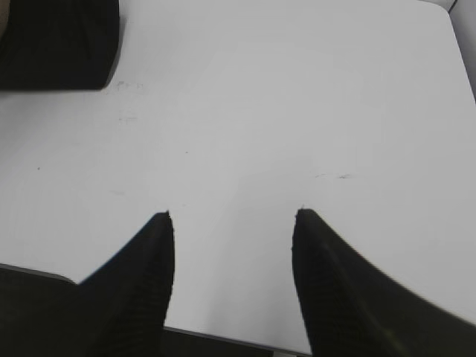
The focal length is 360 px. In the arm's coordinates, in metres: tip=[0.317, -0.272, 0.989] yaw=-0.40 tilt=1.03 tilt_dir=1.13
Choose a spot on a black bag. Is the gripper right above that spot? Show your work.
Black bag: at (56, 44)
Going straight down, the gripper lands at: (217, 344)
Offset right in the picture ≈ -0.176 m
Offset up in the picture ≈ 0.283 m
Picture right, in the arm's axes = (cos(yaw), sin(yaw)) = (cos(-0.40), sin(-0.40)) = (0.921, -0.389)
Picture up, in the arm's axes = (-sin(yaw), cos(yaw)) = (0.389, 0.921)
Move = offset right × picture right + offset up × picture up = -0.176 × (0.921, -0.389) + 0.283 × (0.389, 0.921) = (-0.052, 0.329) m
Goal = tip + move = (0.317, -0.272) + (-0.052, 0.329) = (0.265, 0.057) m
Length of the move = √((-0.052)² + 0.329²) = 0.333 m
Lined up (within 0.02 m)? 0.333 ≥ 0.02, so no
